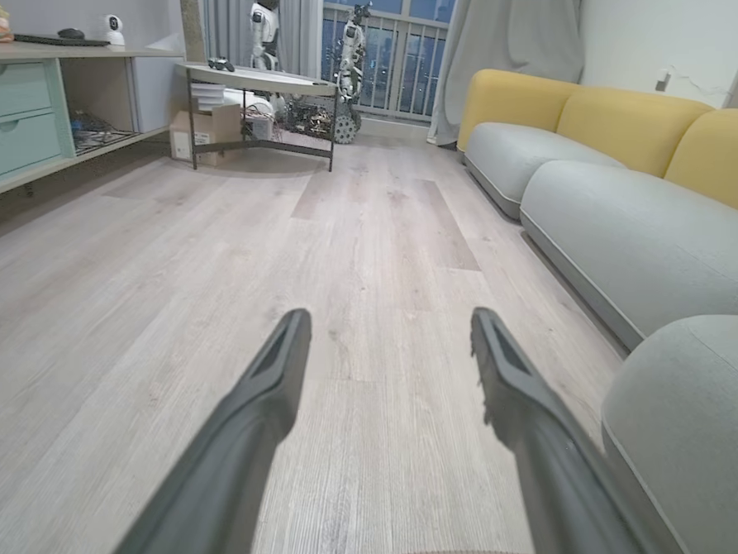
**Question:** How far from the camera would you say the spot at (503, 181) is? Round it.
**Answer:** 1.95 m.

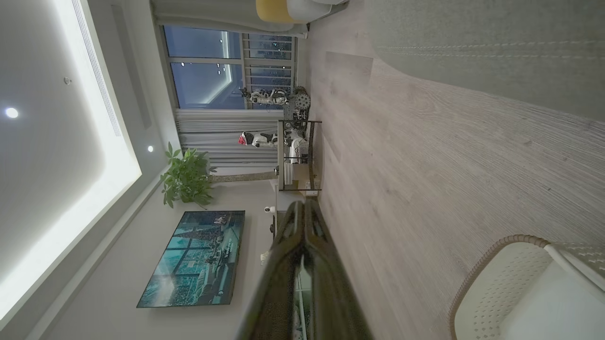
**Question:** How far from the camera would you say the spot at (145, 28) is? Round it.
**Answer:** 3.19 m.

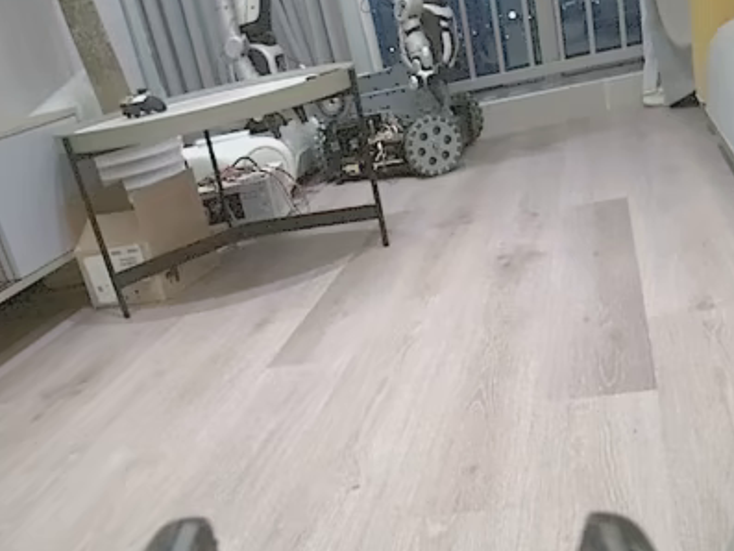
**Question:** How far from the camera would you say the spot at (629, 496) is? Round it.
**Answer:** 1.06 m.

